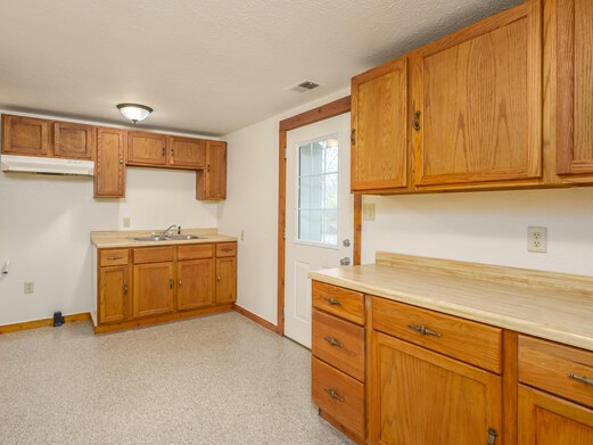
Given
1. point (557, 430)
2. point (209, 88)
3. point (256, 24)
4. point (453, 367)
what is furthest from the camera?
point (209, 88)

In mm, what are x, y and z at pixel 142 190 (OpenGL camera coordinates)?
(-1883, 392, -4220)

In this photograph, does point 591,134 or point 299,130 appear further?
point 299,130

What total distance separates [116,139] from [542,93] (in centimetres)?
380

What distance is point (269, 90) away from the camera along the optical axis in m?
2.90

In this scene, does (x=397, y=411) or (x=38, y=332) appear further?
(x=38, y=332)

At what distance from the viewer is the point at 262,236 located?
3877 mm

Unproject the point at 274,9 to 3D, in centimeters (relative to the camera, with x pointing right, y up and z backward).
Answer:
(-11, 105, -172)

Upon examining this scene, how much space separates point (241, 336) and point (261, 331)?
228 millimetres

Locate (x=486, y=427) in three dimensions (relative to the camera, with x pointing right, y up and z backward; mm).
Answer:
(714, -771, -1371)

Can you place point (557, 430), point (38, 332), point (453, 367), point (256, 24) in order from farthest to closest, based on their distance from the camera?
point (38, 332) → point (256, 24) → point (453, 367) → point (557, 430)

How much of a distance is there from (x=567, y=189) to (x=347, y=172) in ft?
4.78

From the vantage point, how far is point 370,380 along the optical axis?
1806mm

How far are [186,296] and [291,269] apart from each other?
1355 mm

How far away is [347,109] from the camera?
277cm

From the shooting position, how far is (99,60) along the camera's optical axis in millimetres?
2269

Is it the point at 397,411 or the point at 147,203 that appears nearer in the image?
the point at 397,411

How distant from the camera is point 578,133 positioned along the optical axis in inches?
53.9

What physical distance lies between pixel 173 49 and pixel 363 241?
1836 mm

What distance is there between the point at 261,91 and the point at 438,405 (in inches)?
98.5

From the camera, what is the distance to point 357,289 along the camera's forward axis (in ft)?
6.07

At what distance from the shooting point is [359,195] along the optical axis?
270 centimetres

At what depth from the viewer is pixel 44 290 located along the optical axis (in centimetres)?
366
